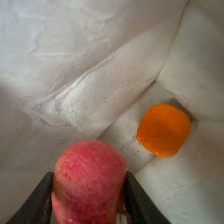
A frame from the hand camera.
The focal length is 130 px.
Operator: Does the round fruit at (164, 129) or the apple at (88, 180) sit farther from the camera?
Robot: the round fruit
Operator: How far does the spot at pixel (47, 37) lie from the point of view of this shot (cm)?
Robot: around 6 centimeters
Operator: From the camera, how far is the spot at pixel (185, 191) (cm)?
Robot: around 19 centimeters
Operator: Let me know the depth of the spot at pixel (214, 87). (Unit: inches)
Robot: around 6 inches
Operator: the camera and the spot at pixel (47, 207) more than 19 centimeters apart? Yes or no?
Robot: no
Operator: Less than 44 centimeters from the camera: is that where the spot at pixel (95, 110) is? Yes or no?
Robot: yes
